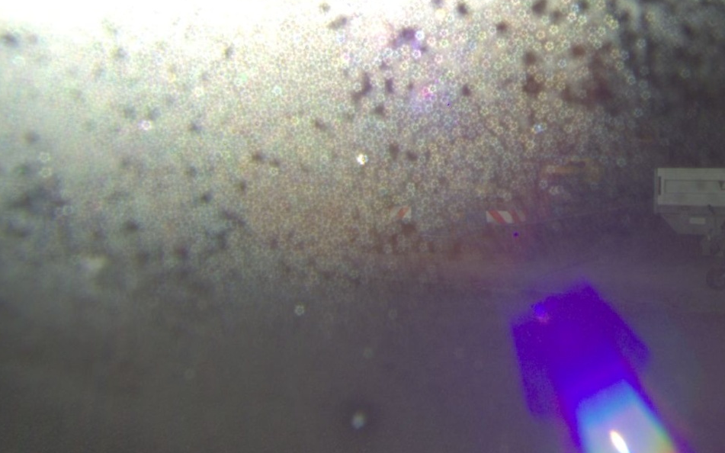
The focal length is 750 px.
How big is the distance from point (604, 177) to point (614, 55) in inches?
419

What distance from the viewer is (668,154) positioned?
15461 millimetres

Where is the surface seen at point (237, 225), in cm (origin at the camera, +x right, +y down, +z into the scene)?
(-181, -3, 1152)

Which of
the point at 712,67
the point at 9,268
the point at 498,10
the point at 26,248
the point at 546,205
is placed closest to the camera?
the point at 546,205

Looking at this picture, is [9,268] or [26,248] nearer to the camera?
[9,268]

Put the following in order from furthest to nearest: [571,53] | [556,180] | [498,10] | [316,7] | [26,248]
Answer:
[571,53] → [498,10] → [316,7] → [26,248] → [556,180]

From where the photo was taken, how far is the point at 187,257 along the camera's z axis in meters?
10.3

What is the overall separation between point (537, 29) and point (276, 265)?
40.0 feet

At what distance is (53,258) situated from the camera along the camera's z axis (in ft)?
36.8

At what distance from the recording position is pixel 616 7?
16.4 metres

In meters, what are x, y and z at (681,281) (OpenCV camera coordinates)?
(3.35, 0.57, 7.58)

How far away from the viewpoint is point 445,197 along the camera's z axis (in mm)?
9514

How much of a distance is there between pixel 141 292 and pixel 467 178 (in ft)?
13.0

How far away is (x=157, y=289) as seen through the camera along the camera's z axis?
8.59 meters

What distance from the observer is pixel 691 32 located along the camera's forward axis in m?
18.1

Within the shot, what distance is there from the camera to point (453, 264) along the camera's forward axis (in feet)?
30.6

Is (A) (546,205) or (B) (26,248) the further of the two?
(B) (26,248)

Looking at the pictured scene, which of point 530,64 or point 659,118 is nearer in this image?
point 659,118

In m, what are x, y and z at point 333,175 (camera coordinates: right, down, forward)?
(-0.40, -0.74, 11.30)

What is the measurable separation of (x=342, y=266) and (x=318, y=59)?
54.1 feet

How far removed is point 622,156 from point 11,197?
11.1m

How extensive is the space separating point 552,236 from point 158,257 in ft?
19.2

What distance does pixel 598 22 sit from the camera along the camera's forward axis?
17.9 metres
